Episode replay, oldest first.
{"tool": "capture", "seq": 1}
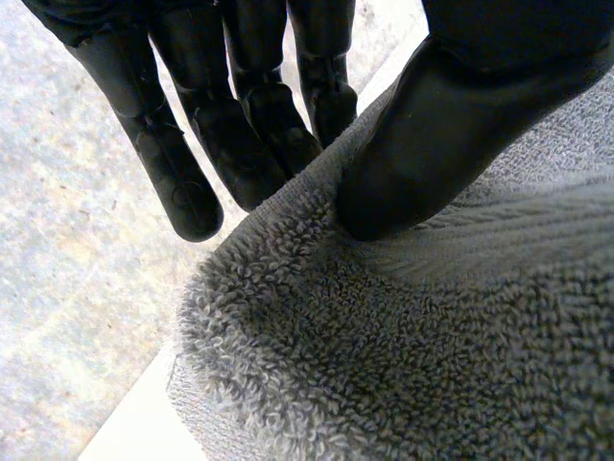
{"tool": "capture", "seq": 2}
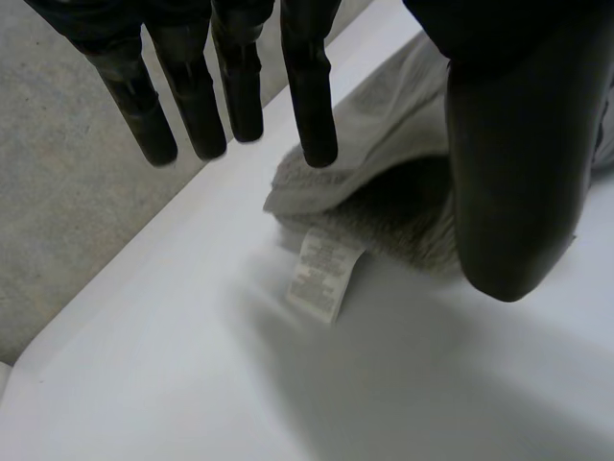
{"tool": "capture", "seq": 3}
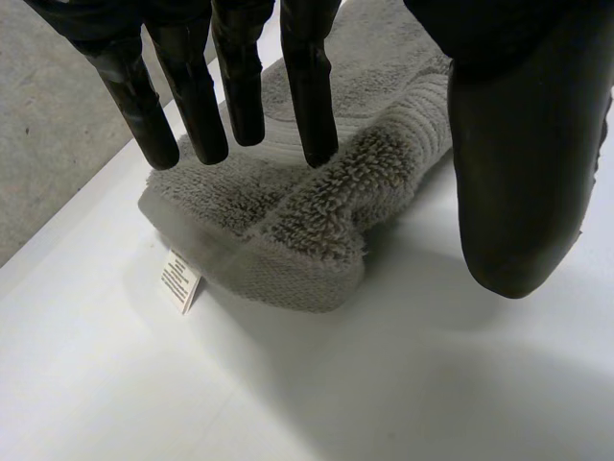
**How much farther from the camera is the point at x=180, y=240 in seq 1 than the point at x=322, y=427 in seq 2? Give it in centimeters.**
31.8 cm

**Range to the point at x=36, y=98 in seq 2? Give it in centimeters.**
about 49.3 cm

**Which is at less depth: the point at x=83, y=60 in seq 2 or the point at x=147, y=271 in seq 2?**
the point at x=147, y=271 in seq 2

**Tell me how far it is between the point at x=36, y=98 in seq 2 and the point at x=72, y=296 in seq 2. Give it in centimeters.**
about 28.0 cm

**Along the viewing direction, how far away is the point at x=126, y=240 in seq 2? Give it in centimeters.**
about 57.8 cm

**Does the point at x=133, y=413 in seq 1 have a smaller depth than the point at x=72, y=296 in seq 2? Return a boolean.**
true

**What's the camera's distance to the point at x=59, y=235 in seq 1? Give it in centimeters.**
about 41.2 cm

